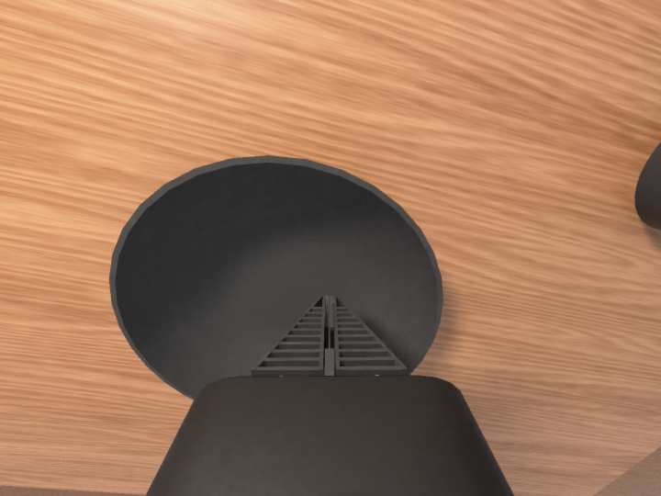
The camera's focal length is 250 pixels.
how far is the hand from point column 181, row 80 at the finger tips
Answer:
151mm
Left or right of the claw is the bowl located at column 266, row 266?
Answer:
left
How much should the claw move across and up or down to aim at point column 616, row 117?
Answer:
right 173mm and up 105mm
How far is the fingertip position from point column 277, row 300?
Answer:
58mm
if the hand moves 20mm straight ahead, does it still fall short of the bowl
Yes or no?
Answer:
yes
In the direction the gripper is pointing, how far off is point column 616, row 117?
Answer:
43mm
